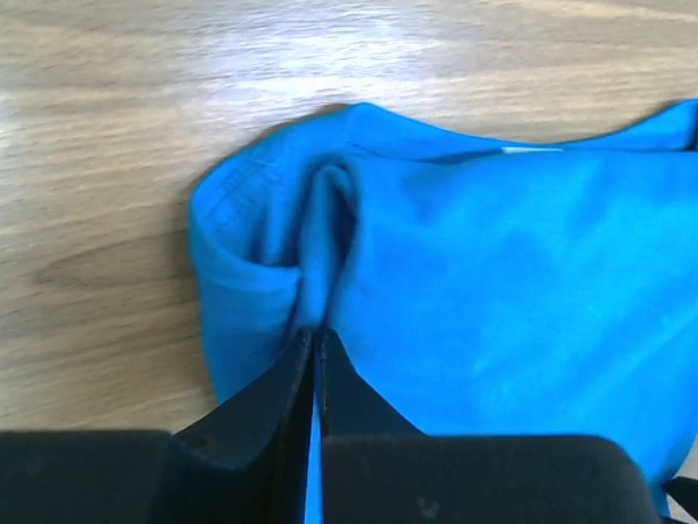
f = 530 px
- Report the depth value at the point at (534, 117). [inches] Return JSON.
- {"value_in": 7.1}
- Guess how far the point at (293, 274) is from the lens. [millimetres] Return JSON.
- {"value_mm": 137}
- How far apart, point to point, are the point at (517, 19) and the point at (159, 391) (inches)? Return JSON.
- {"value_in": 6.1}
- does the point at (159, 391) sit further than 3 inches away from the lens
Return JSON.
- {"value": true}
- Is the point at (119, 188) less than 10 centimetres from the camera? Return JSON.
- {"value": false}
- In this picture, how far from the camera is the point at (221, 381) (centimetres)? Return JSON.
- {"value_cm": 14.6}
